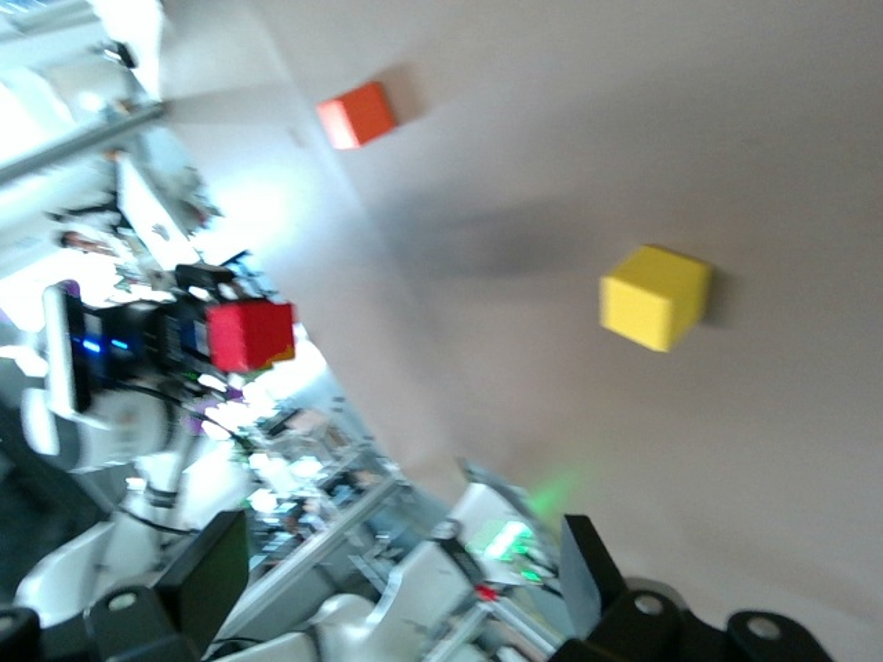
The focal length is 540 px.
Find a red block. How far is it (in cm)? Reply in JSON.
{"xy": [356, 117], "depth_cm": 51.9}
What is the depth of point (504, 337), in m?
0.617
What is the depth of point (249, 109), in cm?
82.0
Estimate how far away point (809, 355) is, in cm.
33.4
